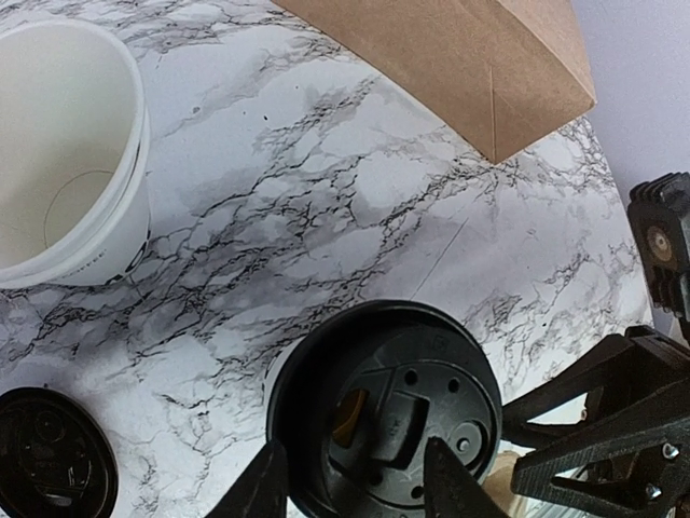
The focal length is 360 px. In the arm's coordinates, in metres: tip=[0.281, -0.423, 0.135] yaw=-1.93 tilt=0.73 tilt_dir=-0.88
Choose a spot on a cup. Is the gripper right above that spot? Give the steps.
Cup: pixel (76, 132)
Where the gripper would land: (351, 453)
Gap right in the image ~ -0.111 m
Gap up in the image ~ 0.121 m
Image right, in the arm's axes = (cos(yaw), sin(yaw)) = (cos(-1.93), sin(-1.93)) = (-0.352, -0.936)
Image up, in the arm's axes = (-sin(yaw), cos(yaw)) = (0.936, -0.352)
Move = gap right * image right + gap up * image up = -0.111 * (-0.352, -0.936) + 0.121 * (0.936, -0.352) = (0.152, 0.061) m
New position = tip + move = (0.281, -0.423) + (0.152, 0.061) = (0.433, -0.362) m
Length of the move = sqrt(0.152**2 + 0.061**2) = 0.164 m
Lined up (within 0.02 m)? 0.164 >= 0.02, so no
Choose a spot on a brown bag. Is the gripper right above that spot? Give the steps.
Brown bag: pixel (499, 67)
Where the gripper would land: (351, 453)
Gap right in the image ~ 0.141 m
Gap up in the image ~ 0.222 m
Image right, in the arm's axes = (cos(yaw), sin(yaw)) = (cos(-1.93), sin(-1.93)) = (-0.352, -0.936)
Image up, in the arm's axes = (-sin(yaw), cos(yaw)) = (0.936, -0.352)
Move = gap right * image right + gap up * image up = 0.141 * (-0.352, -0.936) + 0.222 * (0.936, -0.352) = (0.158, -0.210) m
New position = tip + move = (0.281, -0.423) + (0.158, -0.210) = (0.439, -0.633) m
Length of the move = sqrt(0.158**2 + (-0.210)**2) = 0.263 m
Lined up (within 0.02 m)? 0.263 >= 0.02, so no
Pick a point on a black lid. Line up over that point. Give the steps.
Black lid: pixel (70, 464)
Where the gripper would land: (351, 453)
Gap right in the image ~ -0.125 m
Gap up in the image ~ -0.047 m
Image right, in the arm's axes = (cos(yaw), sin(yaw)) = (cos(-1.93), sin(-1.93)) = (-0.352, -0.936)
Image up, in the arm's axes = (-sin(yaw), cos(yaw)) = (0.936, -0.352)
Move = gap right * image right + gap up * image up = -0.125 * (-0.352, -0.936) + (-0.047) * (0.936, -0.352) = (0.000, 0.134) m
New position = tip + move = (0.281, -0.423) + (0.000, 0.134) = (0.281, -0.289) m
Length of the move = sqrt(0.000**2 + 0.134**2) = 0.134 m
Already lined up (within 0.02 m)? 0.134 >= 0.02, so no
